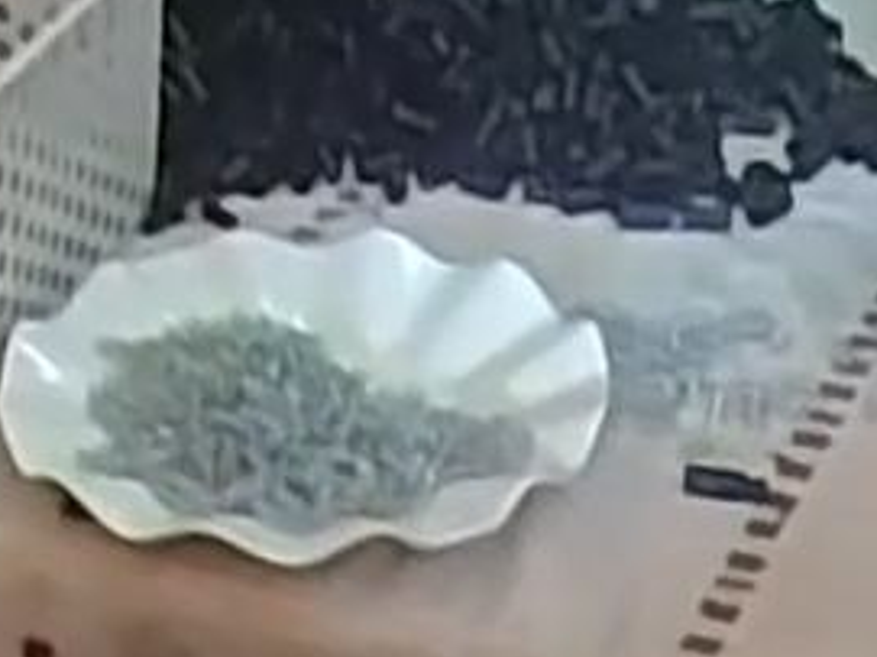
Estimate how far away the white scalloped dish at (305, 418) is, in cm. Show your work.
Edge pixels: (0, 396), (610, 396)
True size ≈ 19.2 cm
Size in the image = 610 − 0 = 610 px
Focal length ≈ 2380 px
Depth = focal length × true size ÷ size in the image = 2380 × 19.2 ÷ 610 = 74.9 cm
